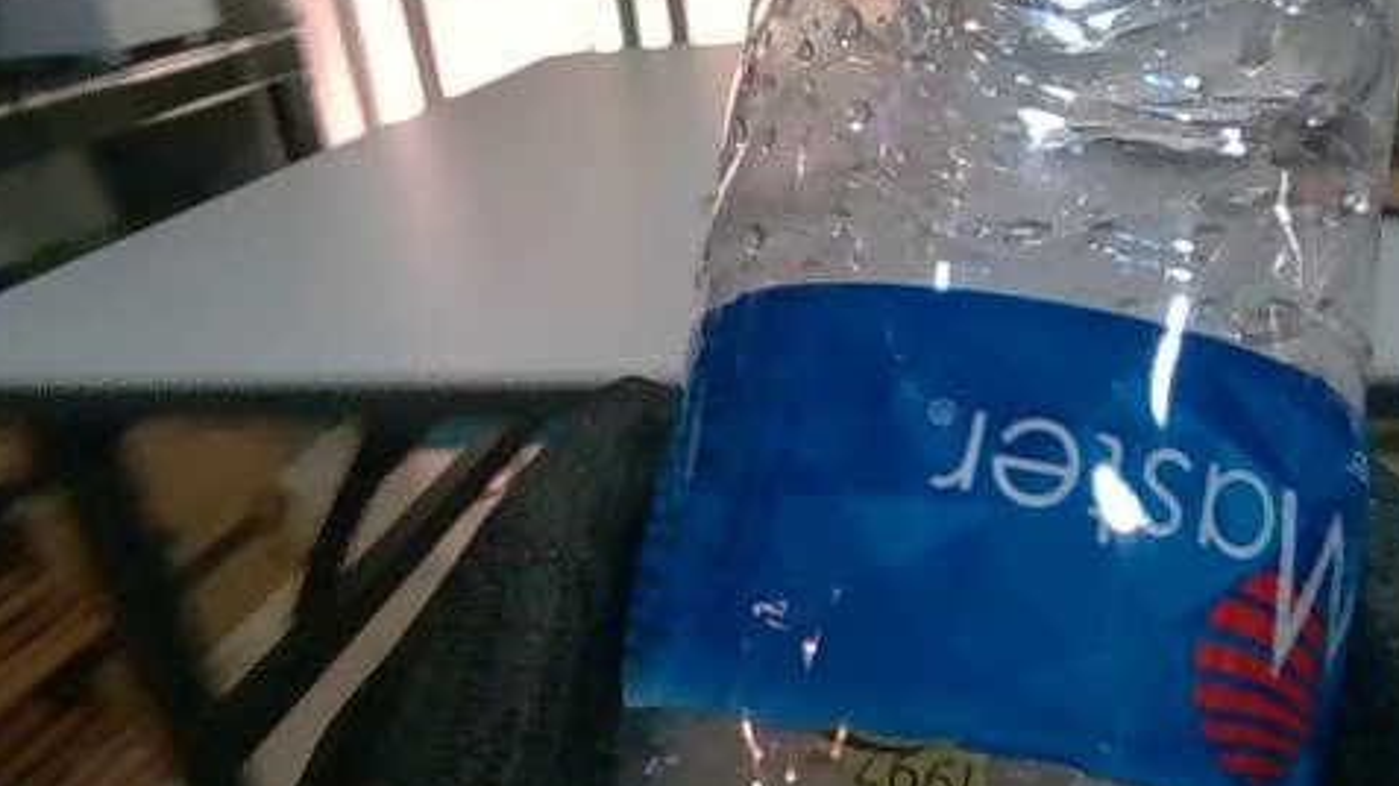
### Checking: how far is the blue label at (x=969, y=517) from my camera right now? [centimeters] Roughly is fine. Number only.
6

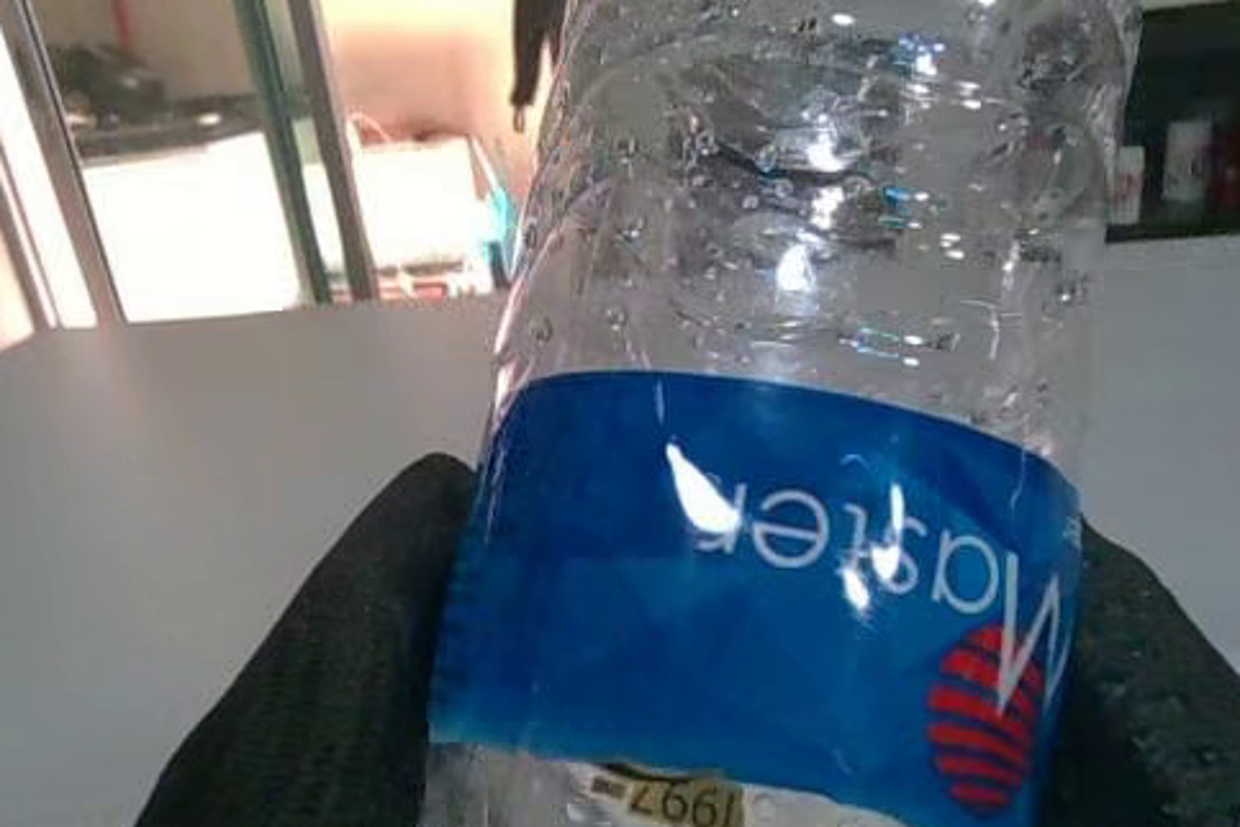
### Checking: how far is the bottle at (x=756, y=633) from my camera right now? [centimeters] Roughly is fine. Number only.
6

